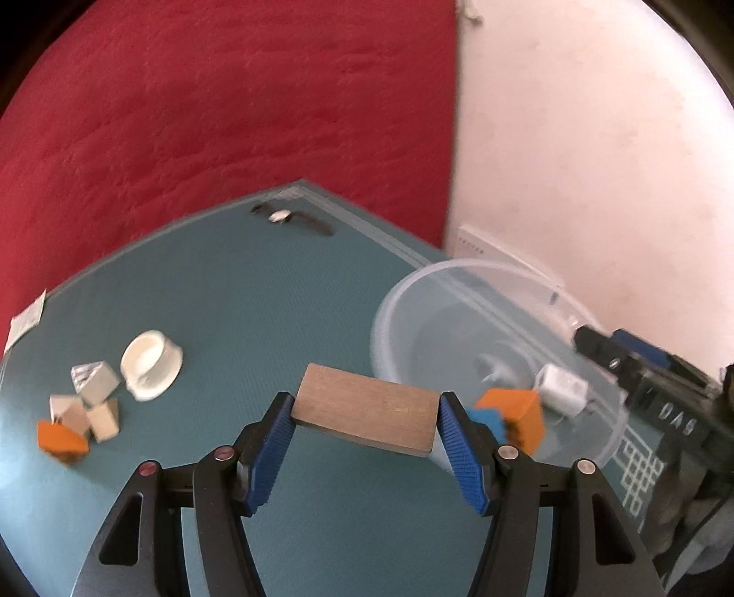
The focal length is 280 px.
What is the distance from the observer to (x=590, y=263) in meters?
0.558

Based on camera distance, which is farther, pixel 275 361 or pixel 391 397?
pixel 275 361

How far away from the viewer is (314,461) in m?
0.163

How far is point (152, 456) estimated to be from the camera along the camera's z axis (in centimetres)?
14.8

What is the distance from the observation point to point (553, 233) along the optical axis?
2.038 ft

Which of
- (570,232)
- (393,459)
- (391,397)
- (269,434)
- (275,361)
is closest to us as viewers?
(269,434)

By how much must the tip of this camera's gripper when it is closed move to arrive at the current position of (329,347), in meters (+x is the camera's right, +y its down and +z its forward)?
(-0.032, -0.014, 0.102)

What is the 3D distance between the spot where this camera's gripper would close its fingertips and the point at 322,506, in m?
0.080

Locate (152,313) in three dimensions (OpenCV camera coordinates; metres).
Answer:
(-0.250, -0.011, 0.257)

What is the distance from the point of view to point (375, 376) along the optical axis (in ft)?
0.697

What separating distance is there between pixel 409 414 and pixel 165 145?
1.931 ft

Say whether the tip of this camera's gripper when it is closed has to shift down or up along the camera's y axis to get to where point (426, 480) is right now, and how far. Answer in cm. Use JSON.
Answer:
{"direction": "down", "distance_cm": 6.3}

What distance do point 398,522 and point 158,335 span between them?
9.42 inches

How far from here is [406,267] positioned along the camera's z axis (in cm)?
31.8

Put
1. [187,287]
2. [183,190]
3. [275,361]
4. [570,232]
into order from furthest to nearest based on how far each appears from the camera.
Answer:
[570,232] > [183,190] > [187,287] > [275,361]

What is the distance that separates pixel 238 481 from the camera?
0.061 meters

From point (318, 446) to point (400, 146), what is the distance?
0.727m

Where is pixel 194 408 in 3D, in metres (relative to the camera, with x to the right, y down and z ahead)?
(-0.135, 0.066, 0.182)

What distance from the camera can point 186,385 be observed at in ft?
0.644

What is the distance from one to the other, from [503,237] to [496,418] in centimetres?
77.5

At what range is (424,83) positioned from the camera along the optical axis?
0.542m

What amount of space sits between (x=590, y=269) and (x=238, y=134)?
2.863ft

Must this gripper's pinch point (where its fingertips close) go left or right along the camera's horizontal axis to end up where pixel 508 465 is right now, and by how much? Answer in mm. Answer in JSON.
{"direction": "right", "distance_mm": 38}

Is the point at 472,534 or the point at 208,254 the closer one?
the point at 472,534

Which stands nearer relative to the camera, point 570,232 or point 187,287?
point 187,287

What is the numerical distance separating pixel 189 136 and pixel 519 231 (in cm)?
85.4

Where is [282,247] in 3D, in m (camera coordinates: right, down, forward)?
(-0.112, -0.097, 0.346)
